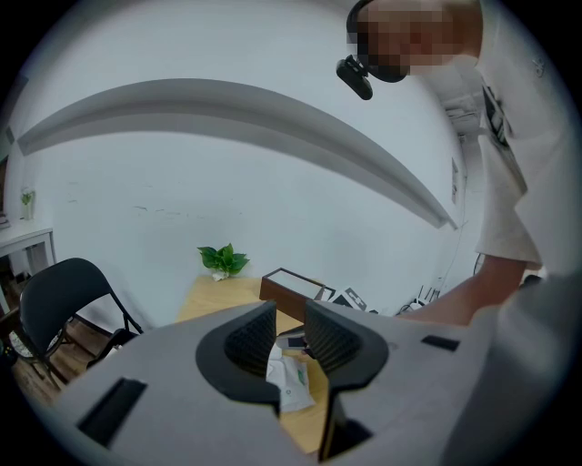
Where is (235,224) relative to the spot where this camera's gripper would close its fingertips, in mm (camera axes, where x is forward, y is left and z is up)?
(460, 248, 88)

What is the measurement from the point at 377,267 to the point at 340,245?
0.441 metres

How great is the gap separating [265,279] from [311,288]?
168 mm

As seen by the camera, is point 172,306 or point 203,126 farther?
point 172,306

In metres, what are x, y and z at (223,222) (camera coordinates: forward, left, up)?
(0.552, 0.292, 0.042)

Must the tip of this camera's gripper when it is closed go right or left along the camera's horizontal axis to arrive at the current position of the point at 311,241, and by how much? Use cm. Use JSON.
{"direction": "right", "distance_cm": 9.5}

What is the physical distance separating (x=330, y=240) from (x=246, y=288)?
48.3cm

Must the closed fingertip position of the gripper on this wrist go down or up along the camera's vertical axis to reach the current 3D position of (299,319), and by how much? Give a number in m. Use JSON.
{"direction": "down", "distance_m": 0.234}

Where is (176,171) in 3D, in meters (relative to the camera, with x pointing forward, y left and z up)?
(0.450, 0.481, 0.256)

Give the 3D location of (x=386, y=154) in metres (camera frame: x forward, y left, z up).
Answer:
(0.584, -0.507, 0.415)

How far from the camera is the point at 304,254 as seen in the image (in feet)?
2.286

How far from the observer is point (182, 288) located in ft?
1.750

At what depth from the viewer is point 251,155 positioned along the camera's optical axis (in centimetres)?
53.5

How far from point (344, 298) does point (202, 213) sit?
0.589 meters

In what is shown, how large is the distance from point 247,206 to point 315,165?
0.378 m

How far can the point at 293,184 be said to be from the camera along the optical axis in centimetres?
61.4

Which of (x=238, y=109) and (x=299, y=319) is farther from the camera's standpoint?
(x=238, y=109)

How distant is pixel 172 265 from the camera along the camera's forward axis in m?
0.506

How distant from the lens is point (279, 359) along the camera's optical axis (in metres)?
0.241

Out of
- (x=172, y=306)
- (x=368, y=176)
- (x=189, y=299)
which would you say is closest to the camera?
(x=189, y=299)

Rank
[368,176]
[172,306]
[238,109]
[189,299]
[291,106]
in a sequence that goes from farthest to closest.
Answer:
[368,176]
[172,306]
[238,109]
[291,106]
[189,299]

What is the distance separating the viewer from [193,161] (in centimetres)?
46.5

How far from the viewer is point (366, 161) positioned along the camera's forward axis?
71.7 centimetres

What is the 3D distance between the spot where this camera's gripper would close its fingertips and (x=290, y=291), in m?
0.340

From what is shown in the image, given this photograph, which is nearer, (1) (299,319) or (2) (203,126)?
(1) (299,319)

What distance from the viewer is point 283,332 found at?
267 mm

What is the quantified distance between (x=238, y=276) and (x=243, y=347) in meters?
0.601
